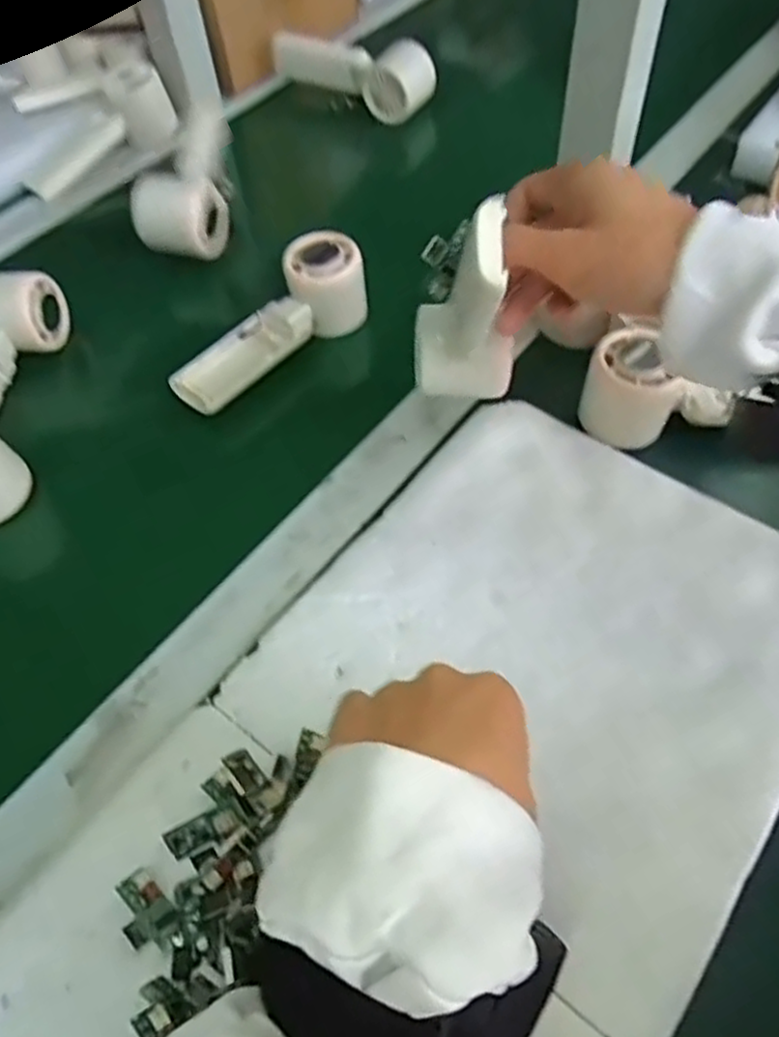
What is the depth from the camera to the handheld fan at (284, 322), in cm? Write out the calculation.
Edge pixels: (355, 244), (201, 415)
Actual size across the line of sight ≈ 16.5 cm
Size in pixels = sqrt((355 - 201)^2 + (415 - 244)^2) = 230 px
Focal length ≈ 720 px
Distance = focal length * actual size / size in pixels = 720 * 16.5 / 230 = 51.7 cm
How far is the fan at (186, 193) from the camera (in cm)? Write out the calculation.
Edge pixels: (204, 103), (204, 261)
Actual size across the line of sight ≈ 13.3 cm
Size in pixels = 261 - 103 = 158 px
Distance = focal length * actual size / size in pixels = 720 * 13.3 / 158 = 60.6 cm
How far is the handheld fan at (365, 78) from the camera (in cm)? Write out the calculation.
Edge pixels: (274, 70), (437, 79)
Actual size across the line of sight ≈ 16.5 cm
Size in pixels = sqrt((437 - 274)^2 + (79 - 70)^2) = 163 px
Distance = focal length * actual size / size in pixels = 720 * 16.5 / 163 = 72.9 cm
